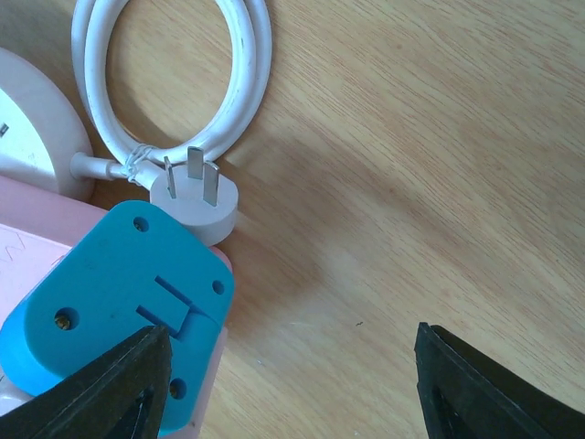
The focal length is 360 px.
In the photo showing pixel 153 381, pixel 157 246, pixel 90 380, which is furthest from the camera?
pixel 157 246

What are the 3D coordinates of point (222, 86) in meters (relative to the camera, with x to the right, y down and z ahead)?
(-0.030, -0.059, 0.162)

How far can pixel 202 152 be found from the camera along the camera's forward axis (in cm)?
14.0

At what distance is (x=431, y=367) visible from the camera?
9.1cm

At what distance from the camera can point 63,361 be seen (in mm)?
86

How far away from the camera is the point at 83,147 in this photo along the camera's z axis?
0.602 feet

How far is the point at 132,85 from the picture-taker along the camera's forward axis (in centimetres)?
18.0

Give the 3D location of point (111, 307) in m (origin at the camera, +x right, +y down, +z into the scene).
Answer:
(-0.050, 0.025, 0.099)

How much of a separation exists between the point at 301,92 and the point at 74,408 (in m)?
0.13

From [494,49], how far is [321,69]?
2.45 inches

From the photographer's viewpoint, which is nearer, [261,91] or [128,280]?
[128,280]

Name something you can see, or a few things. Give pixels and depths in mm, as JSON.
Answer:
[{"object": "white pronged plug", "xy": [194, 197], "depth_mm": 141}, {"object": "blue plug", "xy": [119, 311], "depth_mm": 100}]

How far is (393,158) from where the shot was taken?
14.3cm

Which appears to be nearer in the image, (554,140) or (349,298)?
(554,140)

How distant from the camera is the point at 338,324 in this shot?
166 millimetres

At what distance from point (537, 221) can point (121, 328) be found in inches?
5.62

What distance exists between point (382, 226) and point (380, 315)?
40 millimetres

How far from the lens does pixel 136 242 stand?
0.11m
